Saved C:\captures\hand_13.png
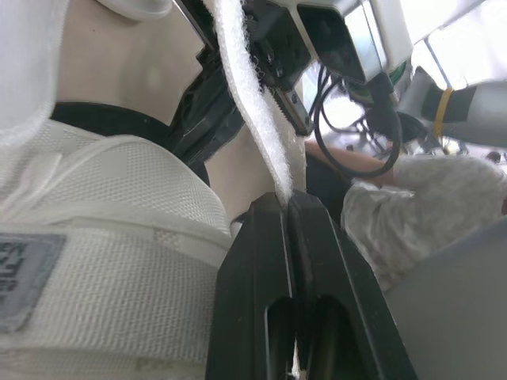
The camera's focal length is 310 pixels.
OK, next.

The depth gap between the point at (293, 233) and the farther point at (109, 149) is 1.3 inches.
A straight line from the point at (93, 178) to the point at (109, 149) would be 0.5 inches long.
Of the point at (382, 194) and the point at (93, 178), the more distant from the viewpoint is the point at (382, 194).
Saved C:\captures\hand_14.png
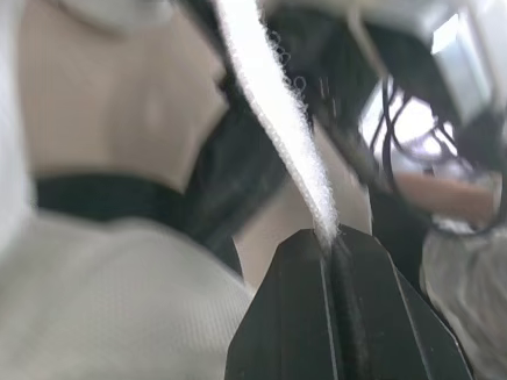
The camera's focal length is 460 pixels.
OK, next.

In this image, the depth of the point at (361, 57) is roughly 6.5 inches.
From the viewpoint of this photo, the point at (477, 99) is 5.2 inches away.
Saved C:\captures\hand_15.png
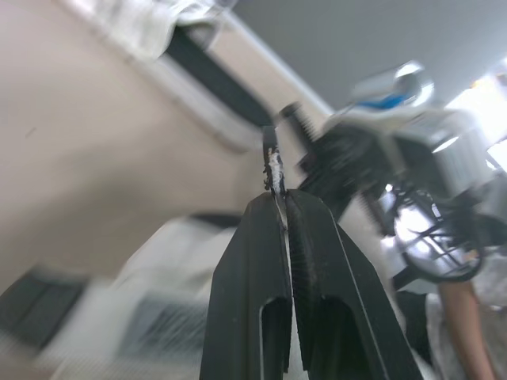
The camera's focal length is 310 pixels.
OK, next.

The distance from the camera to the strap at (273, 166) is 3.8 inches.
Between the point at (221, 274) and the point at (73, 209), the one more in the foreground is the point at (221, 274).
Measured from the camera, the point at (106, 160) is 6.5 inches away.
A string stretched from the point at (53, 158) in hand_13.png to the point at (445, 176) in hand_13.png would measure 36.6 inches.
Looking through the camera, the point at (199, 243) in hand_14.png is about 6.1 inches away.
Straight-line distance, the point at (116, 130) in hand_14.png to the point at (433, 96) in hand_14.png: 5.1 inches.
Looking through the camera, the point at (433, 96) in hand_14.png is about 5.5 inches away.
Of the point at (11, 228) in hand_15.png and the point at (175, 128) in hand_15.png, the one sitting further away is the point at (175, 128) in hand_15.png.
